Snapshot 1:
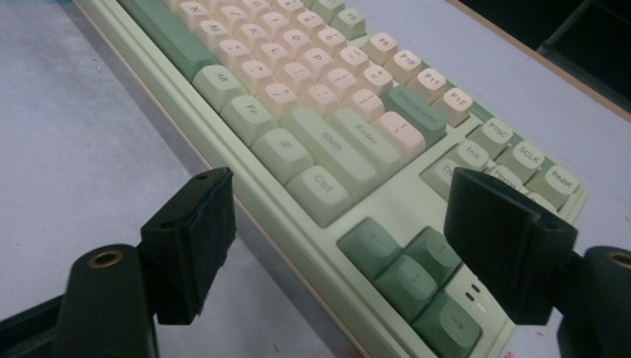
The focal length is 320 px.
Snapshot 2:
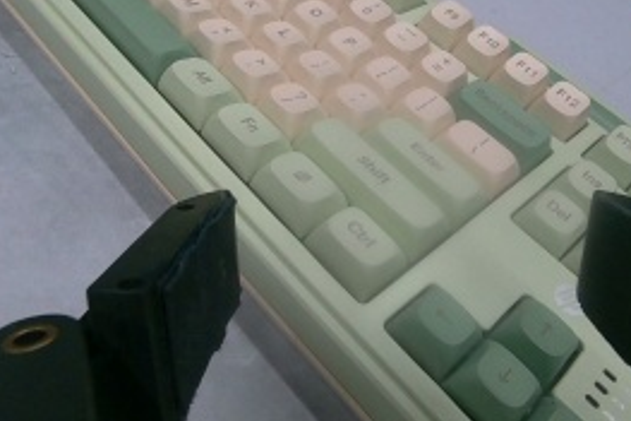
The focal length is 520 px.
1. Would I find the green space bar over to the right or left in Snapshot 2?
Left
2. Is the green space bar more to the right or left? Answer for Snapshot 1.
Left
